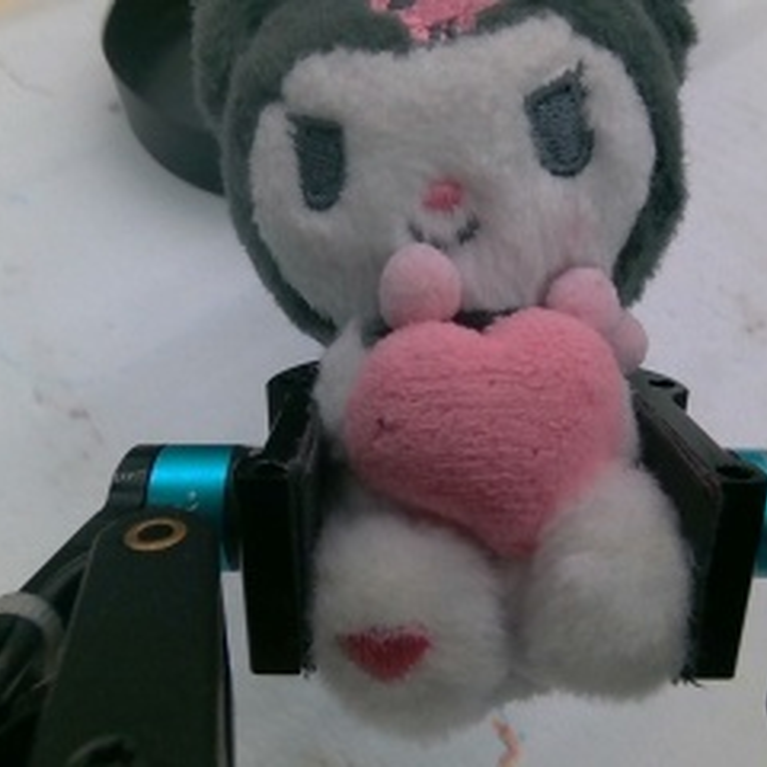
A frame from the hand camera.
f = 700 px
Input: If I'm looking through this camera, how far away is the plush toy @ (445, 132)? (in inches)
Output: 2.5 in
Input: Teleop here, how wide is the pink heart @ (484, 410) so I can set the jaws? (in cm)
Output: 2.2 cm
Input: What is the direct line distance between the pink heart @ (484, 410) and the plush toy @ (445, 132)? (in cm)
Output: 2.6 cm
